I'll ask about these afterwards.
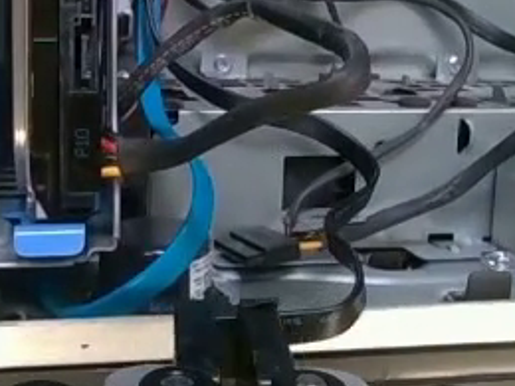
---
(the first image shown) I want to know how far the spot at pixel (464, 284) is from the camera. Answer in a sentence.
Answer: The scene depth at the spot at pixel (464, 284) is 22.1 cm.
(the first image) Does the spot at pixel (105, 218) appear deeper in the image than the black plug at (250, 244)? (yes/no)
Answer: No
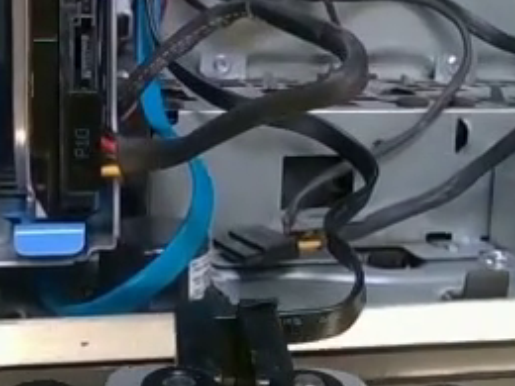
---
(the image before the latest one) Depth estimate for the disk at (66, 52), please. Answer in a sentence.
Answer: The disk at (66, 52) appears at a camera distance of 17.5 cm.
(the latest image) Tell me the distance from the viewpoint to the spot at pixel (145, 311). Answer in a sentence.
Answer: The scene depth at the spot at pixel (145, 311) is 18.1 cm.
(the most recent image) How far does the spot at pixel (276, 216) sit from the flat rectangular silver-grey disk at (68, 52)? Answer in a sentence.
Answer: From the flat rectangular silver-grey disk at (68, 52) to the spot at pixel (276, 216) it is 9.9 cm.
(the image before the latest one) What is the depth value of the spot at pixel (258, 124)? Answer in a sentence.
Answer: The spot at pixel (258, 124) is at a depth of 15.8 cm.
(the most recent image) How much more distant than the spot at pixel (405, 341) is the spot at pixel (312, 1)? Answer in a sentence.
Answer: The spot at pixel (312, 1) sits deeper in the scene than the spot at pixel (405, 341), by 12.3 cm.
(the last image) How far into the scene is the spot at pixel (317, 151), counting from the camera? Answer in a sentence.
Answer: In camera coordinates, the spot at pixel (317, 151) has a depth of 25.4 cm.
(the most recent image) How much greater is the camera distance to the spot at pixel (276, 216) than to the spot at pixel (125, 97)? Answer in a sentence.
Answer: The extra depth of the spot at pixel (276, 216) over the spot at pixel (125, 97) is 5.2 cm.
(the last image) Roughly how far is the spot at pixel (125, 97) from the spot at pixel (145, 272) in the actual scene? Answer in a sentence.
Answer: The Euclidean distance from the spot at pixel (125, 97) to the spot at pixel (145, 272) measures 4.7 cm.
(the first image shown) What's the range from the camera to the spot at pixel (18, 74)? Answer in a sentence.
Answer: The distance from the camera to the spot at pixel (18, 74) is 17.6 cm.
